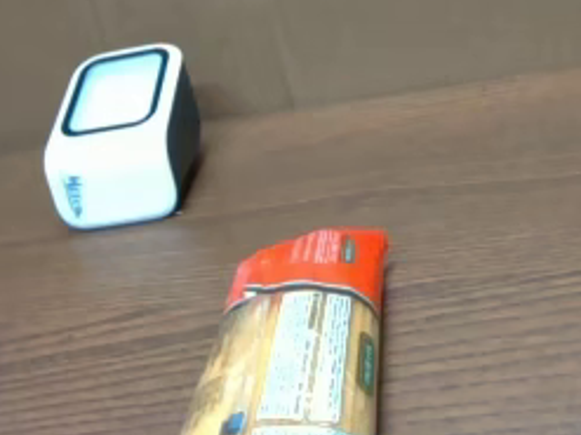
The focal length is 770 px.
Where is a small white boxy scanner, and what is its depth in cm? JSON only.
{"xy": [125, 135], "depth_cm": 51.5}
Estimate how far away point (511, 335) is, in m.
0.358
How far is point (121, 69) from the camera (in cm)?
57.0
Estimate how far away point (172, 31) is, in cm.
64.2
